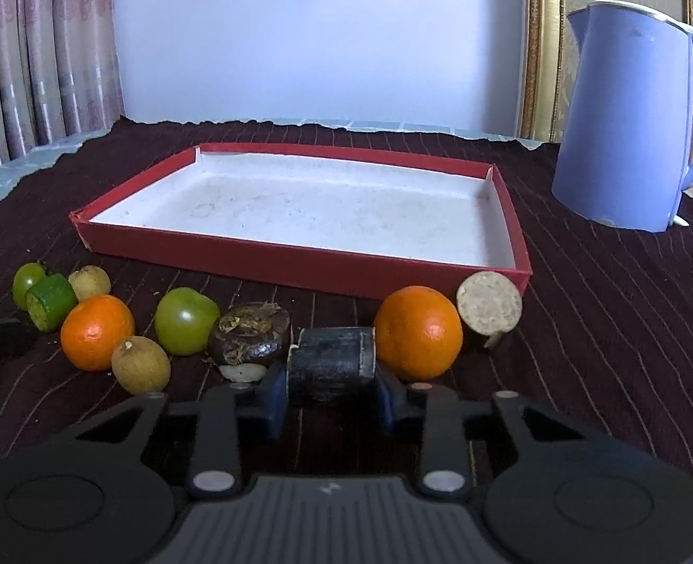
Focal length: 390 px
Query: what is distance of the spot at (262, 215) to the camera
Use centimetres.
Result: 31.8 centimetres
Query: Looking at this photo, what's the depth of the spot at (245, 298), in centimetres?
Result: 22.6 centimetres
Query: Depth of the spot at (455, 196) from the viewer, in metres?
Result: 0.353 metres
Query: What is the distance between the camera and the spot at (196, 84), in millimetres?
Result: 977 millimetres
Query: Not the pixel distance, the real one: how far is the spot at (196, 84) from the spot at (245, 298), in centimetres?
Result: 102.1 centimetres
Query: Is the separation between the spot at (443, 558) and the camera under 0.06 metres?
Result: Yes
